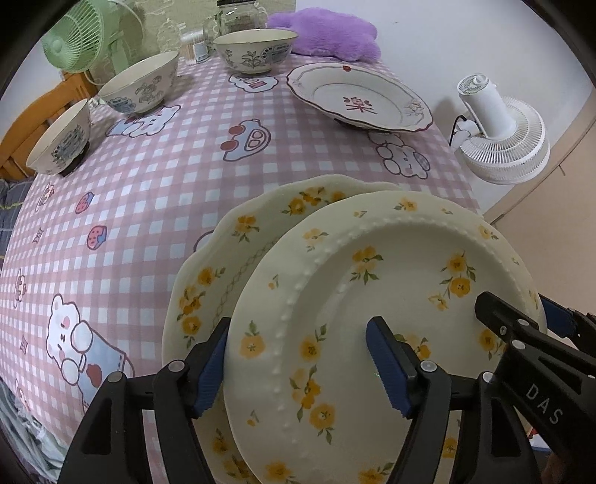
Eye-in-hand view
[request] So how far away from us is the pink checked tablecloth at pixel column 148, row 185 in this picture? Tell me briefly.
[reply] Roughly 17.1 cm from the viewpoint.
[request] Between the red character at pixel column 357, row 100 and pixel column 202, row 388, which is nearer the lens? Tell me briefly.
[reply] pixel column 202, row 388
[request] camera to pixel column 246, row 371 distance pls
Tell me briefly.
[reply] It's about 8.7 cm away.
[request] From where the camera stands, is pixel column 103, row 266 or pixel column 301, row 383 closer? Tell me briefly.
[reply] The nearer one is pixel column 301, row 383.
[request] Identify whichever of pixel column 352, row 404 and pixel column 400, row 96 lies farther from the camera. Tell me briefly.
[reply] Pixel column 400, row 96 is farther.
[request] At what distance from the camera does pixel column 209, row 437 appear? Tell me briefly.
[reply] Maybe 9.3 cm.
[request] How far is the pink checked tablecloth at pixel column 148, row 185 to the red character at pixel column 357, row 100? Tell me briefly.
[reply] It's about 26.0 cm.
